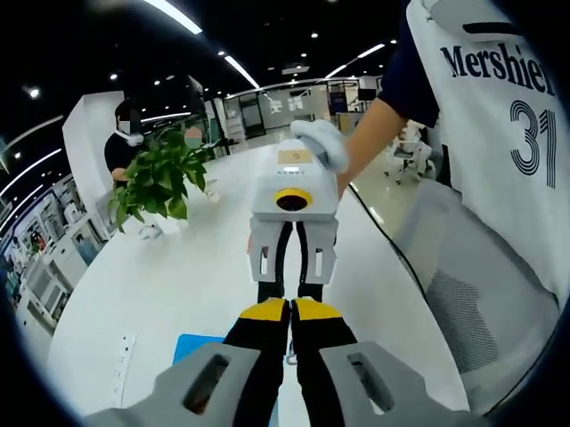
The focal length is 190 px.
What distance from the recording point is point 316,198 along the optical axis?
0.469 feet

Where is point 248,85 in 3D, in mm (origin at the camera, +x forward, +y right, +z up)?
(5040, -1349, 4273)

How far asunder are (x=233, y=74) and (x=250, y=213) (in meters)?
5.424

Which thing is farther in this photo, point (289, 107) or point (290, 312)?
point (289, 107)

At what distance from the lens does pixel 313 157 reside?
5.39 inches

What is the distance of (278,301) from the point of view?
0.112m

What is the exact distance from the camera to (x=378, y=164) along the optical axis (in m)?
2.981

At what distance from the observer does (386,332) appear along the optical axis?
21.9 centimetres

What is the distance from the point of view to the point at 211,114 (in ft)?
5.224

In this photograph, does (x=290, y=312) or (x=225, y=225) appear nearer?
(x=290, y=312)

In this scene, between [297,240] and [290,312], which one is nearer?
[290,312]

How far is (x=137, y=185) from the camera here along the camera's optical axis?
42.3 cm

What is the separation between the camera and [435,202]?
0.280 meters

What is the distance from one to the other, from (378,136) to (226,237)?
0.449 meters

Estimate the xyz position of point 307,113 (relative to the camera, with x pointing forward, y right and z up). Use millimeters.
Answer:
(5649, 624, 3427)

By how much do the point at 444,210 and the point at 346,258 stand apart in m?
0.223

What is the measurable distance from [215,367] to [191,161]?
58.1cm

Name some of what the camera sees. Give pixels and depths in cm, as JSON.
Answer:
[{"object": "potted plant", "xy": [160, 178], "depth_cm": 42.1}]
